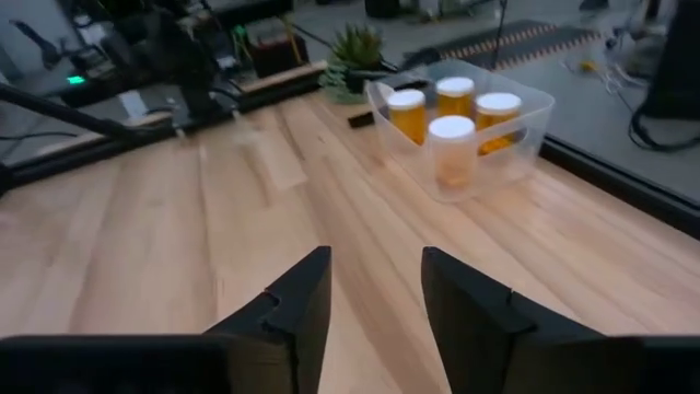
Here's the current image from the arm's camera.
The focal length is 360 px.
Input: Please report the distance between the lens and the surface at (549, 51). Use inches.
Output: Depth: 109.1 inches.
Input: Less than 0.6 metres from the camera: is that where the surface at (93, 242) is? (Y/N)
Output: Y
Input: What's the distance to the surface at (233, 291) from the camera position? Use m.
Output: About 0.332 metres.
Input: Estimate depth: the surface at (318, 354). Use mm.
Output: Somewhere near 83 millimetres.
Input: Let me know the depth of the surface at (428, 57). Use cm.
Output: Maybe 66.4 centimetres.
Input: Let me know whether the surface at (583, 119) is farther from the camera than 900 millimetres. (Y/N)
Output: Y
